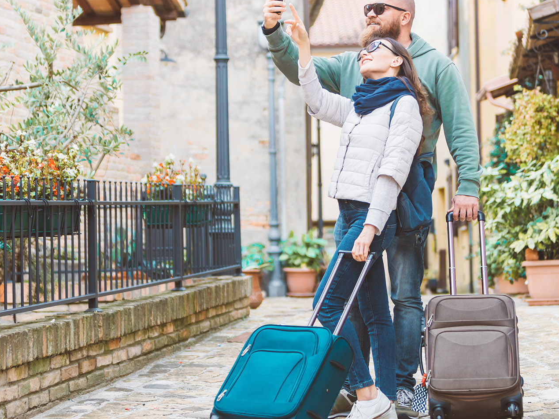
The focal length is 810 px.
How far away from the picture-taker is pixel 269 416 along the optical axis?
119 inches

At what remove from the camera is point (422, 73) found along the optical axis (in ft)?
13.1

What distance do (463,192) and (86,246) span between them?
2617 millimetres

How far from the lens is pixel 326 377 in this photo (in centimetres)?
322

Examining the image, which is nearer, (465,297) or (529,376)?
(465,297)

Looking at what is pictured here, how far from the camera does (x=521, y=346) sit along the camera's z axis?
20.1ft

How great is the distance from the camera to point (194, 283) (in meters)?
7.63

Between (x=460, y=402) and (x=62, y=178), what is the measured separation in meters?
3.01

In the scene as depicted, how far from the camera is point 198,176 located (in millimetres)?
9205

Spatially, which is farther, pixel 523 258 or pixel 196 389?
pixel 523 258

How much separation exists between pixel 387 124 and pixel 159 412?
204 cm

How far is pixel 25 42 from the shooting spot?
352 inches

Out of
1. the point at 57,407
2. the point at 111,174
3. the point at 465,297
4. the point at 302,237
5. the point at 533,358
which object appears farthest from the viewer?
the point at 302,237

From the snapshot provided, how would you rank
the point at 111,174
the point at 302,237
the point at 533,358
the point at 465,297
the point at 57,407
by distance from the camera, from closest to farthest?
the point at 465,297, the point at 57,407, the point at 533,358, the point at 111,174, the point at 302,237

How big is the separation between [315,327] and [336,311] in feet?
1.53

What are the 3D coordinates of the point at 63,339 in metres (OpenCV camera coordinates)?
(-1.24, 0.74, 4.70)

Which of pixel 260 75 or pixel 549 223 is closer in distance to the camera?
pixel 549 223

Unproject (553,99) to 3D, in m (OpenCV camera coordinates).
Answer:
(3.20, -1.28, 9.34)

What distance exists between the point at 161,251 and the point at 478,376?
353cm

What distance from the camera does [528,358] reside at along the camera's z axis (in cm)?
560

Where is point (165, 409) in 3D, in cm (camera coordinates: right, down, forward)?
(-63, 111, 450)

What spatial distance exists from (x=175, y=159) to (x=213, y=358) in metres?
8.05

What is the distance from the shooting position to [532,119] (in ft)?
30.1
